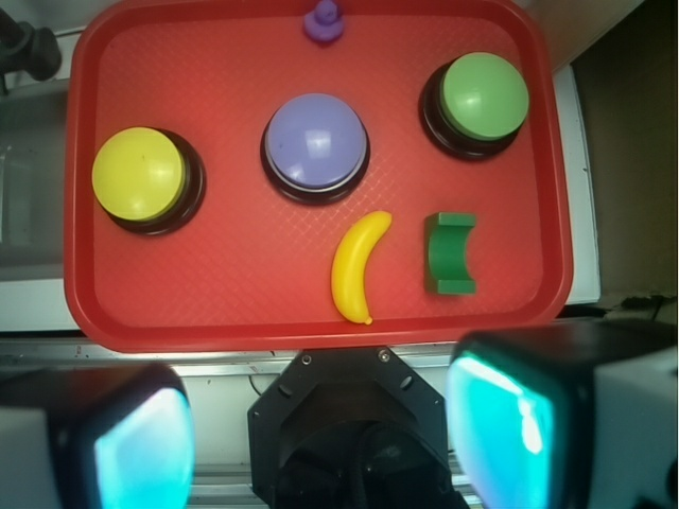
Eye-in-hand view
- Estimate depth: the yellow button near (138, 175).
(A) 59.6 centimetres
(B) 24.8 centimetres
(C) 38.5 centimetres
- B
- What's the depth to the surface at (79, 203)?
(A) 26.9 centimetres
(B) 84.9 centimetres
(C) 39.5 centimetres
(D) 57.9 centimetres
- A
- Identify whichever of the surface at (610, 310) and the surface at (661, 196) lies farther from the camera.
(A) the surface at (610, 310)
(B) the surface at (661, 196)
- A
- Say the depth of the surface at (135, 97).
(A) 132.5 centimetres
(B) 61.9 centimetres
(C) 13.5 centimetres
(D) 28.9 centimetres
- D
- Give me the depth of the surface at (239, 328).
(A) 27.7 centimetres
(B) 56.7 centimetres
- A
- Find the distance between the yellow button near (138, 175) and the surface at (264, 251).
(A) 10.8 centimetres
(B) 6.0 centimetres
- A
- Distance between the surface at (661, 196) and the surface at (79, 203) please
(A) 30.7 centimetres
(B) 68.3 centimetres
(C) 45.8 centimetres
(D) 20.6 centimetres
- C
